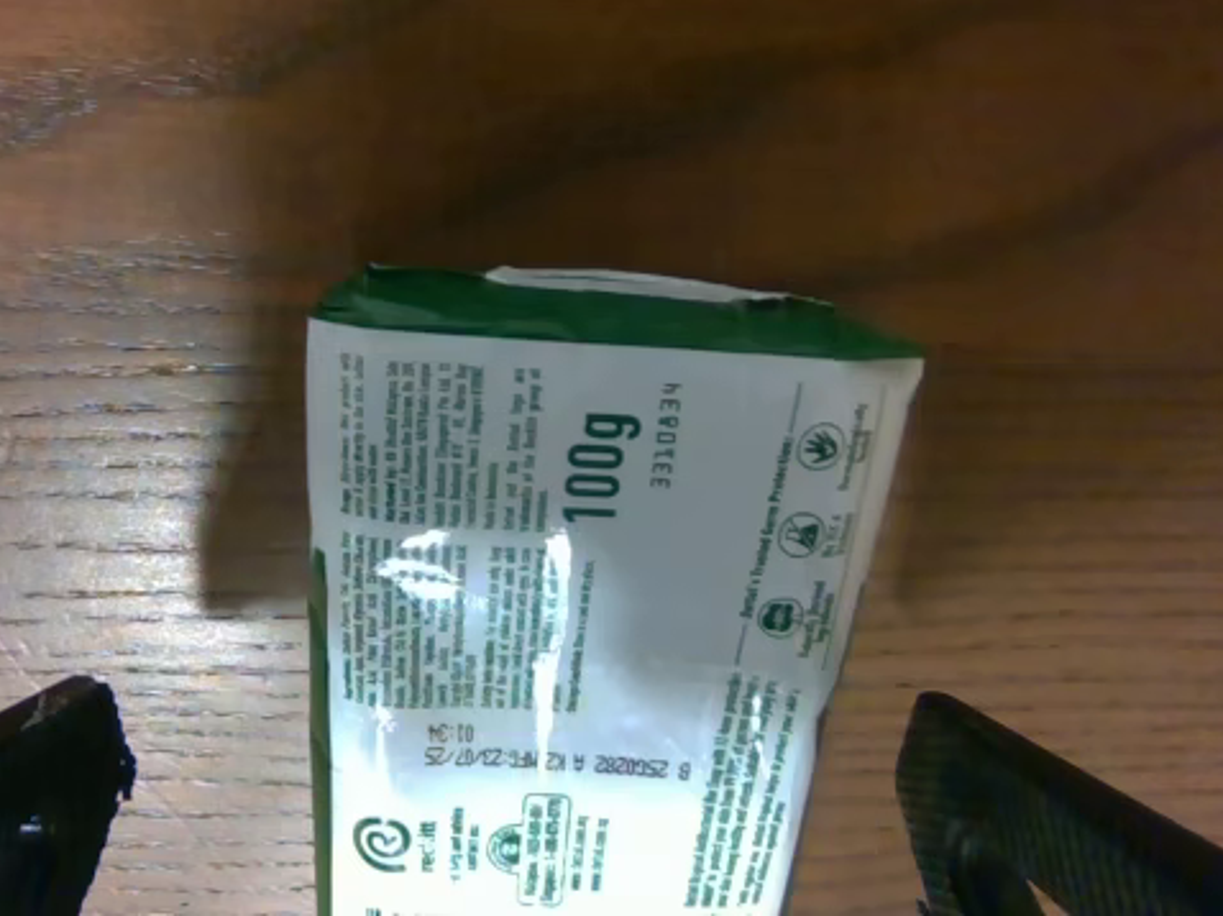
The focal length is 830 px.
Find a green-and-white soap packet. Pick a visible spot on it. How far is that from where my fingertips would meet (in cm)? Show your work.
Where the fingertips would meet: at (497, 757), depth ≈ 9.5 cm
Green-and-white soap packet: at (582, 633), depth ≈ 8.0 cm
Ahead = object depth − fingertip depth = 8.0 − 9.5 = -1.5 cm
Right of the fingertips ≈ 0.8 cm
Down from the fingertips ≈ -1.7 cm
Distance = √(ahead² + right² + down²) = √((-1.5)² + 0.8² + (-1.7)²) = 2.4 cm
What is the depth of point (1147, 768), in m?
0.119
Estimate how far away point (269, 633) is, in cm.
11.4
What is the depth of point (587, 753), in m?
0.085
